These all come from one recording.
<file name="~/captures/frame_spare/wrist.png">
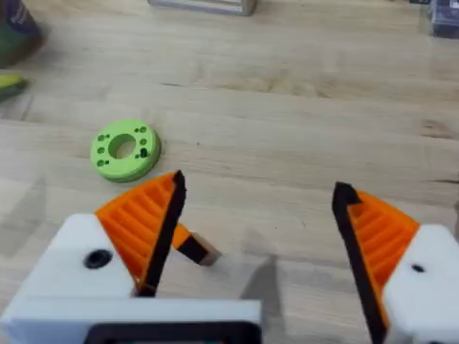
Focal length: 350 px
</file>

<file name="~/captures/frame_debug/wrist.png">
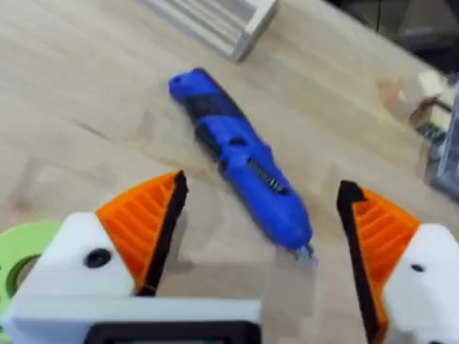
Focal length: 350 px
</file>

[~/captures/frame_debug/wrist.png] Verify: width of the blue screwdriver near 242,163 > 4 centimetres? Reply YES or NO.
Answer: YES.
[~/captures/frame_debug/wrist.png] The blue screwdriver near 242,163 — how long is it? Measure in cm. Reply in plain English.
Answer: Roughly 21.7 centimetres.
